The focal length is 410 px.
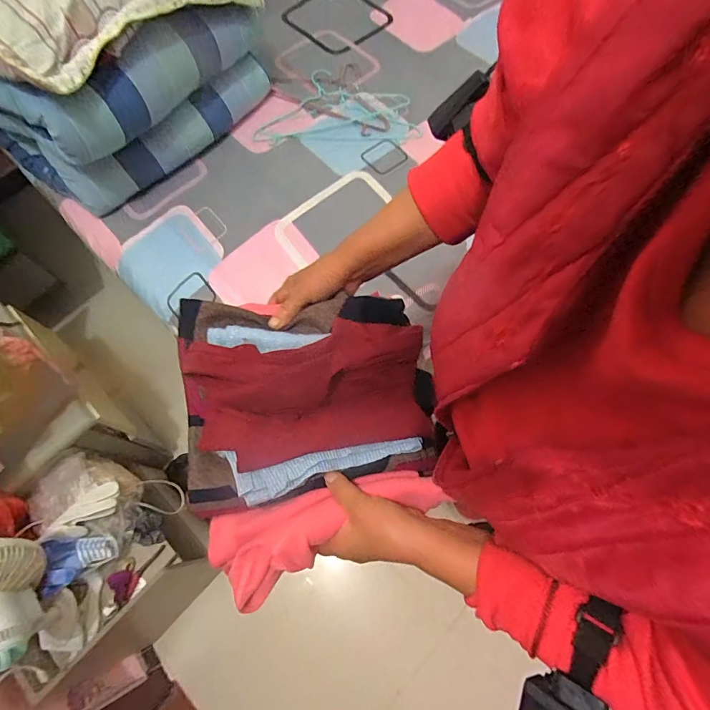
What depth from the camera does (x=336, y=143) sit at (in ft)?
3.672

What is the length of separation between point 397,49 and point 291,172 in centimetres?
56.2

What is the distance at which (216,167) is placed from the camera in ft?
3.596

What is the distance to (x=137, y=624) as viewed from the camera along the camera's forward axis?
43.20 inches

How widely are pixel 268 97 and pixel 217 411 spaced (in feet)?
3.556

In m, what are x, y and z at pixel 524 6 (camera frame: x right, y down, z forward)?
(0.086, -0.176, 0.209)

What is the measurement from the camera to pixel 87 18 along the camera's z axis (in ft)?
2.550

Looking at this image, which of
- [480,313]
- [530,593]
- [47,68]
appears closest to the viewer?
[480,313]

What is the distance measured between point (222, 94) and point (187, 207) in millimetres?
327

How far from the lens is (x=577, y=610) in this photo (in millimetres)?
303

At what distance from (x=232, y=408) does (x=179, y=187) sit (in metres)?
0.864

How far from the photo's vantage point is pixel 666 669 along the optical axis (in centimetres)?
26.3

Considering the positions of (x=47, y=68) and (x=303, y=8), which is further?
(x=303, y=8)

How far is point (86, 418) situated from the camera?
91.0cm

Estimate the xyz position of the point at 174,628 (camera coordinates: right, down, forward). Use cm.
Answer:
(-49.9, 75.6, 114.1)

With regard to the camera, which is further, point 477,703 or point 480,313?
point 477,703

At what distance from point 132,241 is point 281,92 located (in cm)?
60.4

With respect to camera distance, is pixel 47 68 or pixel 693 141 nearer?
pixel 693 141

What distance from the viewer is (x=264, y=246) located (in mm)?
983

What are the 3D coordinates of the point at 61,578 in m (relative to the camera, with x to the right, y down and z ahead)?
(-0.564, 0.429, 0.793)

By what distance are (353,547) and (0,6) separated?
3.506 ft

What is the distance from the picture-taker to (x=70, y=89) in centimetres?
76.7

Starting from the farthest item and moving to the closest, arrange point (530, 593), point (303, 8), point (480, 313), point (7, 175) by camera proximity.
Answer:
point (7, 175) → point (303, 8) → point (530, 593) → point (480, 313)
